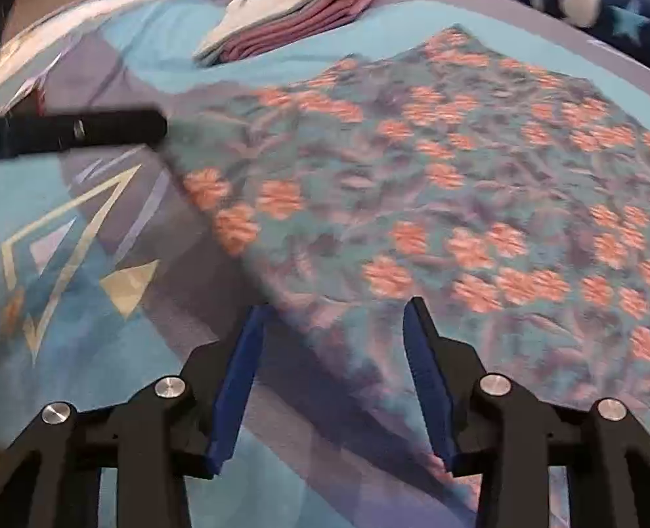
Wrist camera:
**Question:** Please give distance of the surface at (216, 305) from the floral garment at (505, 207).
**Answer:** Roughly 17.0cm.

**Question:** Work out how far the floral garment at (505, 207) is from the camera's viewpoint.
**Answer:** Roughly 21.9cm.

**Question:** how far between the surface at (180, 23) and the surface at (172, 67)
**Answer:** Roughly 16.8cm.

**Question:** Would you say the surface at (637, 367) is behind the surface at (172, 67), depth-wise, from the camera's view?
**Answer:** Nope.

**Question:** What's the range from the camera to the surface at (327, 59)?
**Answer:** Roughly 33.5cm.

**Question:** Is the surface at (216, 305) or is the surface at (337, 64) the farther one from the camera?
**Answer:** The surface at (337, 64).

